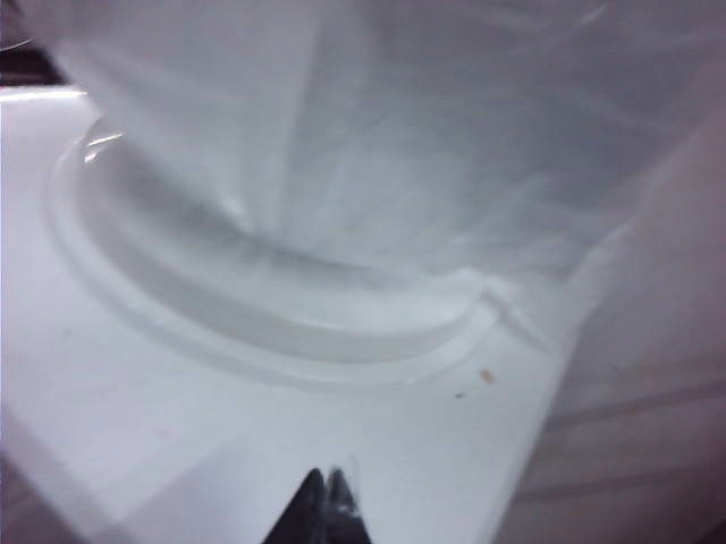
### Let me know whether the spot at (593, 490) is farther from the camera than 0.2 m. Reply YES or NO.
YES

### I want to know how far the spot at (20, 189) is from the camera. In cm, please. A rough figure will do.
about 20 cm

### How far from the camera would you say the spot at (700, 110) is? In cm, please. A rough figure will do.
about 14 cm

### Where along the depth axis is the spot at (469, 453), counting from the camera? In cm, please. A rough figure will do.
about 18 cm

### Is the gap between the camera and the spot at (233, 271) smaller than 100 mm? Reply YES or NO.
NO

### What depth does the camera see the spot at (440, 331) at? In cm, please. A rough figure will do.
about 21 cm

